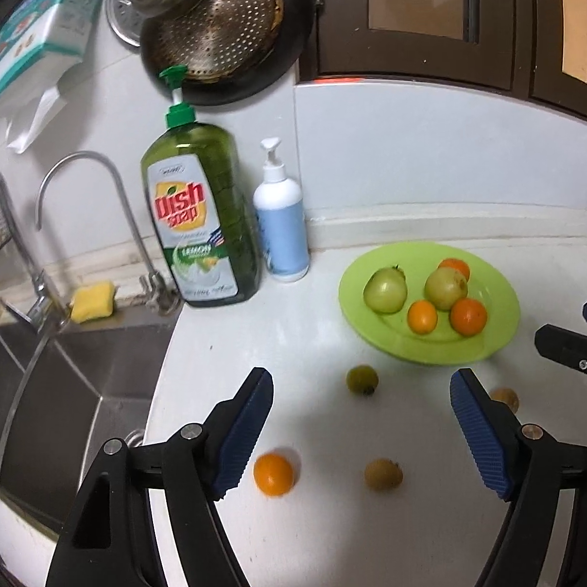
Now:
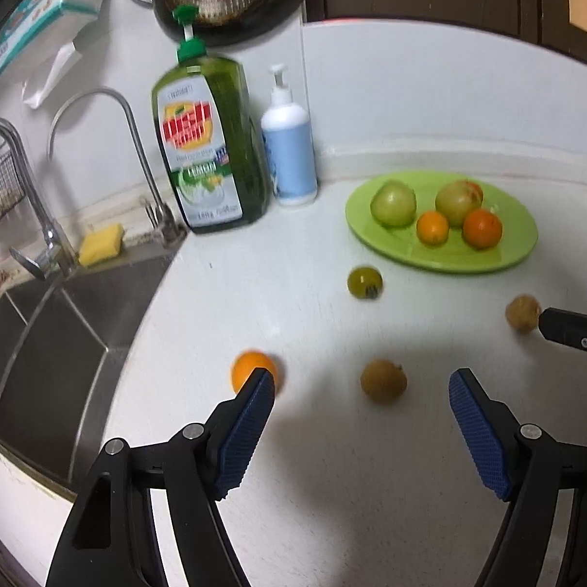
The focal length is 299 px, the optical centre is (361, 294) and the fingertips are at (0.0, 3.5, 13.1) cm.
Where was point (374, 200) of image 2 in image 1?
[367, 289]
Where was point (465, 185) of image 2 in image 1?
[454, 270]
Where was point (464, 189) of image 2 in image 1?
[453, 277]
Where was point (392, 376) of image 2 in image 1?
[390, 472]
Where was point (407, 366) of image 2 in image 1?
[402, 460]
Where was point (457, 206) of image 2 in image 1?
[446, 294]
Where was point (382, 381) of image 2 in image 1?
[382, 478]
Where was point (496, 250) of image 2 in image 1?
[481, 337]
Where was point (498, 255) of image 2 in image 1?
[483, 343]
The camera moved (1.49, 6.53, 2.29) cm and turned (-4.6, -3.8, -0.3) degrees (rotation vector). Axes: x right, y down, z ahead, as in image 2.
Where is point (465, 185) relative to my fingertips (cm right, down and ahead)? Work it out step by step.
Match in image 1: (454, 270)
Lens distortion: too large to triangulate
Estimated depth ≈ 28.7 cm
Right of the camera ≈ 11.0 cm
Down from the camera ≈ -11.5 cm
Offset = (right, down, depth) − fingertips = (11.0, -11.5, 28.7) − (0.0, 3.5, 13.1) = (11.0, -15.0, 15.6) cm
Between the fingers? no
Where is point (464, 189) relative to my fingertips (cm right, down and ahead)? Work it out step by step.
Match in image 1: (453, 277)
Lens distortion: too large to triangulate
Estimated depth ≈ 28.4 cm
Right of the camera ≈ 10.7 cm
Down from the camera ≈ -10.9 cm
Offset = (right, down, depth) − fingertips = (10.7, -10.9, 28.4) − (0.0, 3.5, 13.1) = (10.7, -14.4, 15.3) cm
Between the fingers? no
